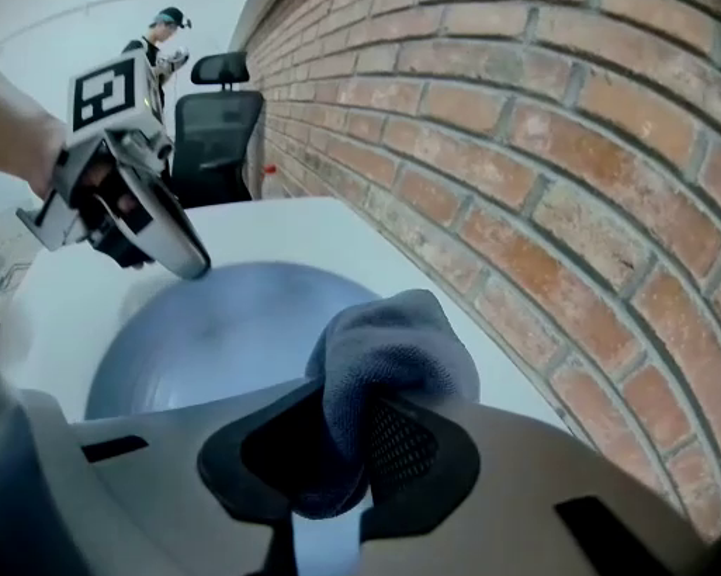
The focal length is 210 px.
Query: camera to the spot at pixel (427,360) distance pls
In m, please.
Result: approx. 0.091 m
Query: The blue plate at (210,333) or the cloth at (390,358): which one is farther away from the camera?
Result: the blue plate
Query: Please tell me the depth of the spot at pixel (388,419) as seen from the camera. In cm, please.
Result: approx. 8.2 cm
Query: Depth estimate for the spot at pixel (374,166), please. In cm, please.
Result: approx. 33.7 cm
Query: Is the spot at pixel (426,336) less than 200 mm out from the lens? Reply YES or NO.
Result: YES
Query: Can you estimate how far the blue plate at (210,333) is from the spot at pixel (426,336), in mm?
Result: approx. 179 mm
